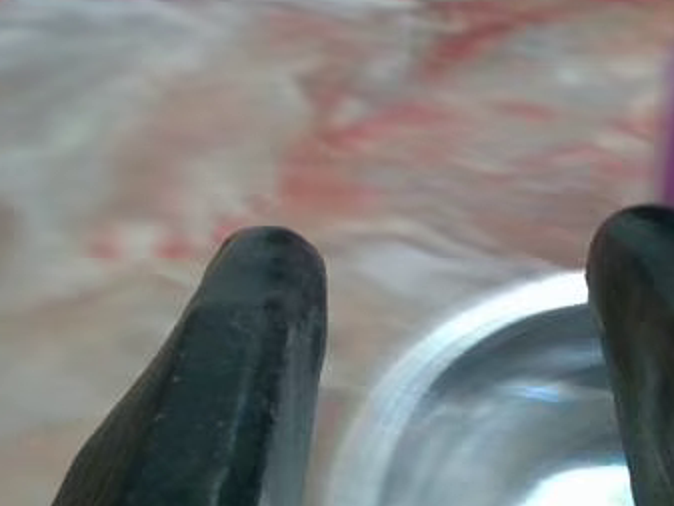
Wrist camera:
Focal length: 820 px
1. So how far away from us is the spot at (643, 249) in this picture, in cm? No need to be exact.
9cm
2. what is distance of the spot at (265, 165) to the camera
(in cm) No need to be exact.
33cm
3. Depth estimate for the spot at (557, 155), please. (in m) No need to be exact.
0.34m
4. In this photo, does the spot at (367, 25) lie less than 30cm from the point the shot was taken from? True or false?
false
